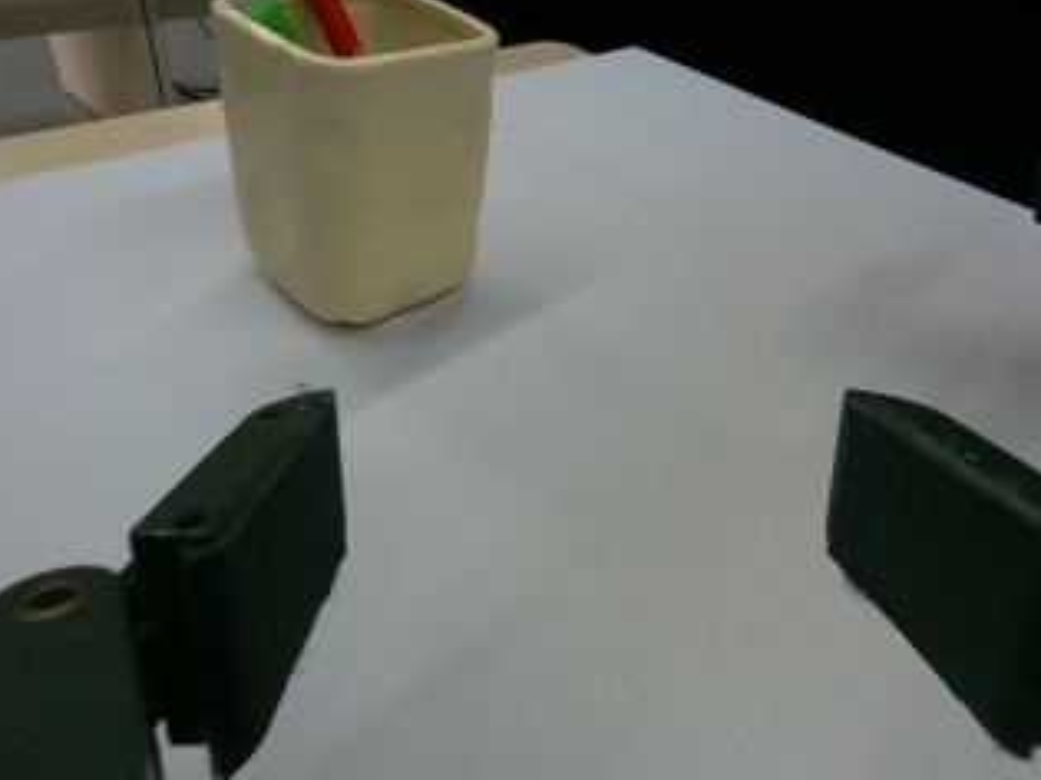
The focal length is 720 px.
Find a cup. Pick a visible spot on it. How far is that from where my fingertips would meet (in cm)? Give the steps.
Where the fingertips would meet: at (589, 431), depth ≈ 11.4 cm
Cup: at (355, 130), depth ≈ 23.5 cm
Ahead = object depth - fingertip depth = 23.5 - 11.4 = 12.1 cm
Right of the fingertips ≈ -6.6 cm
Down from the fingertips ≈ -9.1 cm
Straight-line distance = √(ahead² + right² + down²) = √(12.1² + (-6.6)² + (-9.1)²) = 16.5 cm
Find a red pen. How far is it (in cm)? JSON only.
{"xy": [335, 28], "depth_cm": 27.7}
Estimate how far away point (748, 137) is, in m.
0.521
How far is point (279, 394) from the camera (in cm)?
26.8
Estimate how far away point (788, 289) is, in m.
0.372
